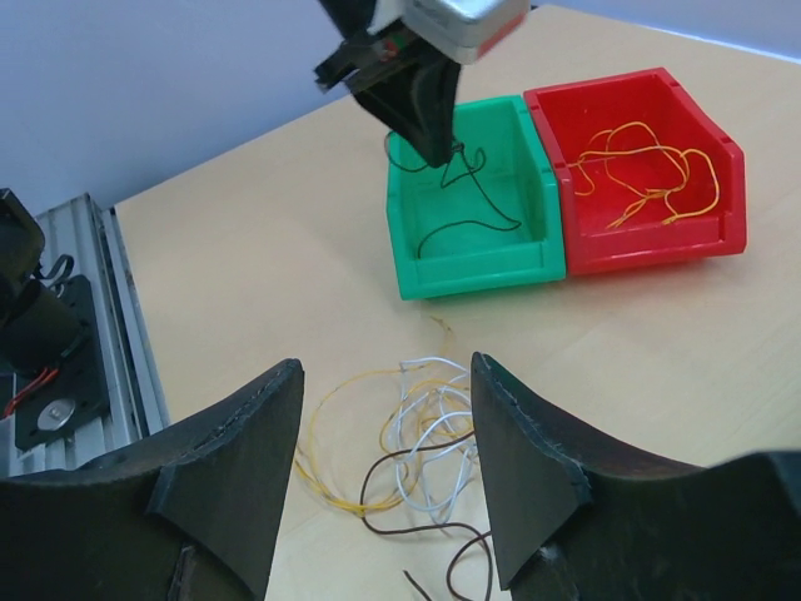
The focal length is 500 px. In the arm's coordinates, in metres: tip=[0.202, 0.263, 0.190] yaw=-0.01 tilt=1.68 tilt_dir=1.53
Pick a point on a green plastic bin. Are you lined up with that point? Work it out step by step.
Green plastic bin: at (468, 257)
Spot straight below the gripper: (457, 565)
Gap right in the image ≈ 0.032 m
Gap up in the image ≈ 0.187 m
Image right, in the arm's axes = (cos(yaw), sin(yaw)) = (cos(-0.01), sin(-0.01)) = (1.000, -0.010)
Image up, in the arm's axes = (-sin(yaw), cos(yaw)) = (0.010, 1.000)
Move = gap right × image right + gap up × image up = 0.032 × (1.000, -0.010) + 0.187 × (0.010, 1.000) = (0.034, 0.187) m
Goal = tip + move = (0.202, 0.263) + (0.034, 0.187) = (0.236, 0.450) m
Distance to move = √(0.034² + 0.187²) = 0.190 m
Lined up (within 0.02 m)? 0.190 ≥ 0.02, so no
